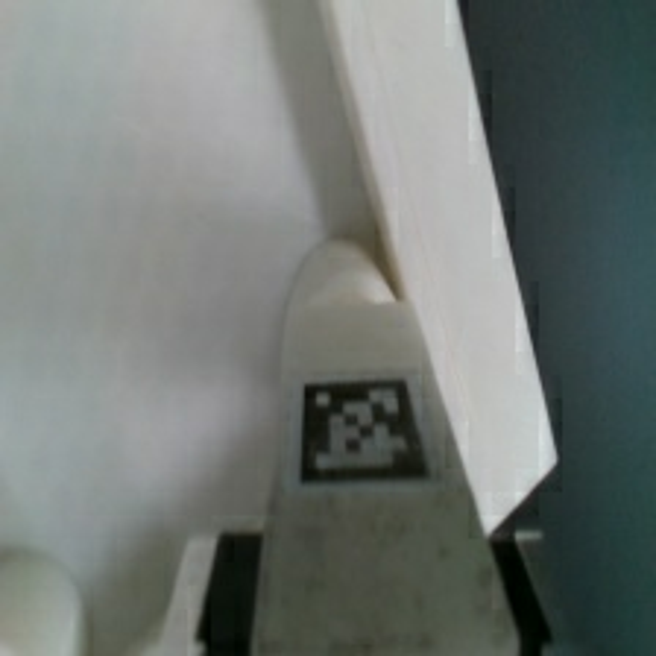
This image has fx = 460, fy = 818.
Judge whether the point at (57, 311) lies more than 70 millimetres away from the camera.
Yep.

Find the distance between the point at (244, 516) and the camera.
~15.7 centimetres.

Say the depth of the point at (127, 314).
~14.2 centimetres.

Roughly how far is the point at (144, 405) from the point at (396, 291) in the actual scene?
~8.2 centimetres.

